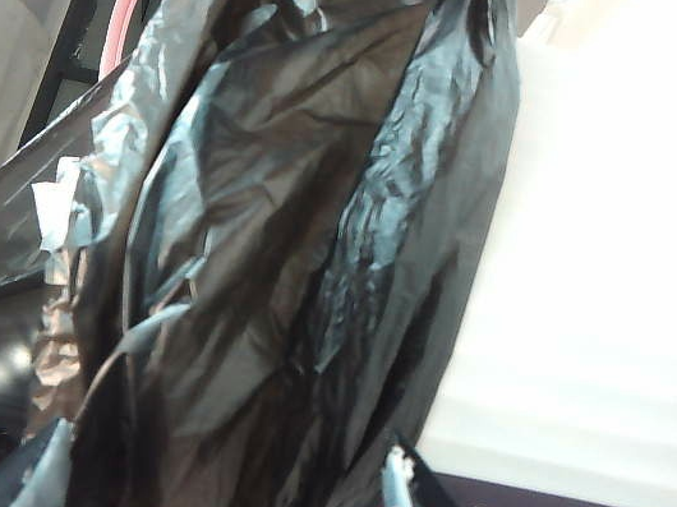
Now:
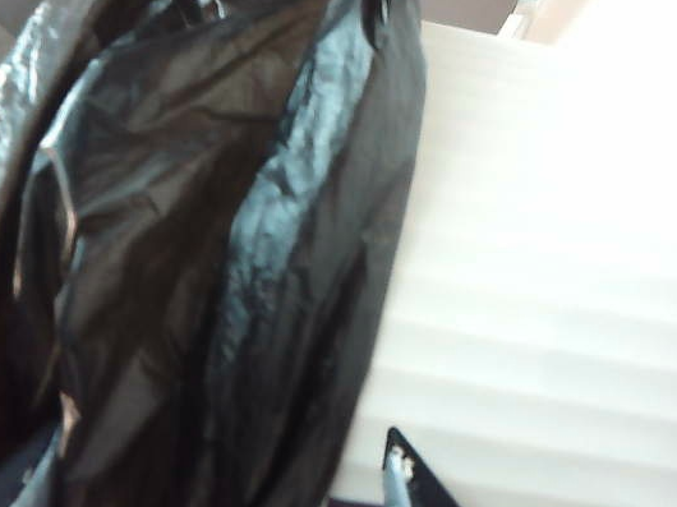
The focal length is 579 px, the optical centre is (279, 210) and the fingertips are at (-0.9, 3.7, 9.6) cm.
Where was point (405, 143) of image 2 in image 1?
[500, 152]
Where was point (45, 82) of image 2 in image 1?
[173, 83]
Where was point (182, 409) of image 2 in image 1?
[284, 381]
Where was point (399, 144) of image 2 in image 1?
[495, 153]
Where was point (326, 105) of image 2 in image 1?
[434, 115]
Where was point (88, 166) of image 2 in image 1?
[213, 161]
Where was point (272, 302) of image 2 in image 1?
[379, 291]
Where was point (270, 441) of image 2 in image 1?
[365, 414]
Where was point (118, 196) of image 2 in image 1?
[239, 188]
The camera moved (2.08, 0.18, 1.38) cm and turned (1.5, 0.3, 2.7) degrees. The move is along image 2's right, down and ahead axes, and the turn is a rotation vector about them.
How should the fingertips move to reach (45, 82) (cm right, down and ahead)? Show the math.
Match in image 1: (173, 83)
Lens distortion: small
Without the rotation = (173, 83) rotated by (-1.5, -0.3, -2.7) degrees = (165, 104)
Shift in x = 165 - 45 = 120 px
Pixels from centre = 165 - 279 = -114 px
Depth = (focal length * move right - pixels from centre * move ahead) / shift = (579 * 2.08 - (-114) * 1.38) / 120 = (1204.32 - (-157.32)) / 120 = 1361.64 / 120 = 11.3 cm
Right of the camera = (x - centre x) * depth / focal length = (45 - 279) * 11.3 / 579 = -4.6 cm
Down from the camera = (y - centre y) * depth / focal length = (82 - 210) * 11.3 / 579 = -2.5 cm
Offset = (right, down, depth) - fingertips = (-4.6, -2.5, 11.3) - (-0.9, 3.7, 9.6) = (-3.7, -6.2, 1.7) cm
Would the fingertips close on that exact spot? no
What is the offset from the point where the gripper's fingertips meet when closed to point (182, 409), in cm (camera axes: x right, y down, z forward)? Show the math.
Match in image 1: (284, 381)
Lens distortion: small
Without the rotation = (284, 381) rotated by (-1.5, -0.3, -2.7) degrees = (289, 397)
Shift in x = 289 - 182 = 107 px
Pixels from centre = 289 - 279 = 10 px
Depth = (focal length * move right - pixels from centre * move ahead) / shift = (579 * 2.08 - 10 * 1.38) / 107 = (1204.32 - 13.8) / 107 = 1190.52 / 107 = 11.1 cm
Right of the camera = (x - centre x) * depth / focal length = (182 - 279) * 11.1 / 579 = -1.9 cm
Down from the camera = (y - centre y) * depth / focal length = (409 - 210) * 11.1 / 579 = 3.8 cm
Offset = (right, down, depth) - fingertips = (-1.9, 3.8, 11.1) - (-0.9, 3.7, 9.6) = (-1.0, 0.1, 1.5) cm
Would the fingertips close on that exact spot? maybe
